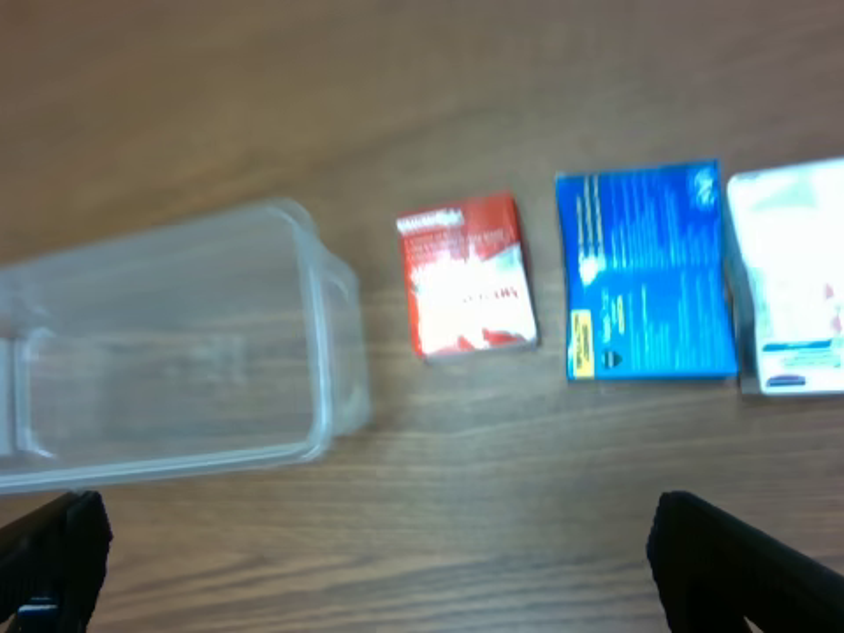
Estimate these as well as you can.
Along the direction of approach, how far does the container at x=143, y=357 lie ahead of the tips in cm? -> 30.0
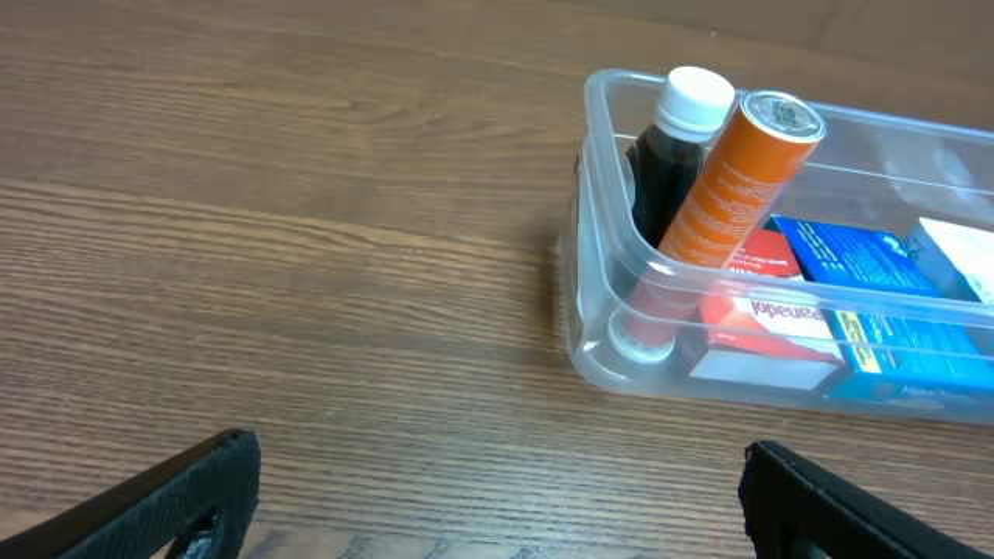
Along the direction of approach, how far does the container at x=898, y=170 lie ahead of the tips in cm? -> 20.6
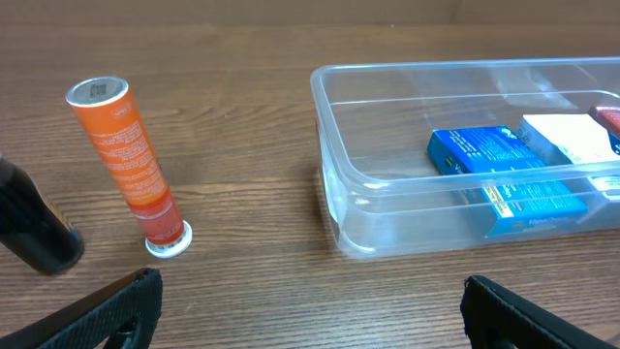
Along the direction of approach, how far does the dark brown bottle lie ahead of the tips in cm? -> 9.2
